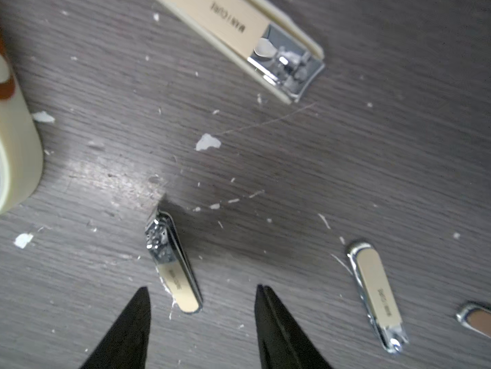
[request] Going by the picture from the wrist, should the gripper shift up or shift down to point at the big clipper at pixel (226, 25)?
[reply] In image space, the end effector points at the big clipper at pixel (226, 25) after moving up.
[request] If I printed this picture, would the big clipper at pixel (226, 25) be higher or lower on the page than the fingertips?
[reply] The big clipper at pixel (226, 25) is higher in the picture.
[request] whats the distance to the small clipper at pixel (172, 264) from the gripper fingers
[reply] The small clipper at pixel (172, 264) is located 2.8 centimetres from the end effector's fingertips.
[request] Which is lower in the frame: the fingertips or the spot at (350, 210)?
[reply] In the frame, the fingertips appear lower than the spot at (350, 210).
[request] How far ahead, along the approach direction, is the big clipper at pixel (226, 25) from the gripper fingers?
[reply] In the pointing direction, the distance still to close between the jaws and the big clipper at pixel (226, 25) is 2.6 centimetres.
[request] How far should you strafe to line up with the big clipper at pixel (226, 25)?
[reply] To line the gripper up with the big clipper at pixel (226, 25), it needs to move 0.4 centimetres right.
